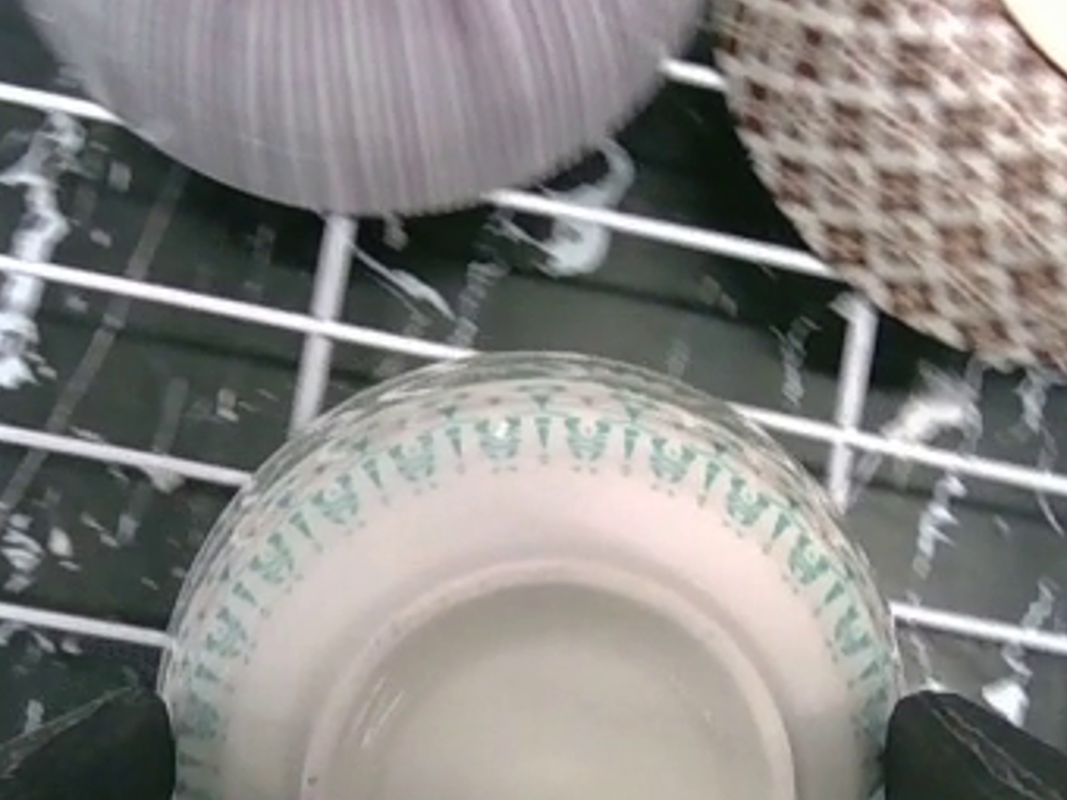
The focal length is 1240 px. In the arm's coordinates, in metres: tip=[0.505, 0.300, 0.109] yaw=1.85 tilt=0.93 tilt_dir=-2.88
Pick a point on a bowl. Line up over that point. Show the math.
Bowl: pixel (525, 672)
Where the gripper would land: (528, 715)
Offset right in the image ≈ 0.000 m
Offset up in the image ≈ 0.006 m
Image right, in the arm's axes = (cos(yaw), sin(yaw)) = (cos(1.85), sin(1.85)) = (-0.276, 0.961)
Image up, in the arm's axes = (-sin(yaw), cos(yaw)) = (-0.961, -0.276)
Move = offset right × image right + offset up × image up = 0.000 × (-0.276, 0.961) + 0.006 × (-0.961, -0.276) = (-0.006, -0.002) m
Target = tip + move = (0.505, 0.300) + (-0.006, -0.002) = (0.499, 0.298) m
Distance to move = √((-0.006)² + (-0.002)²) = 0.006 m
Already lined up (within 0.02 m)? 0.006 < 0.02, so yes
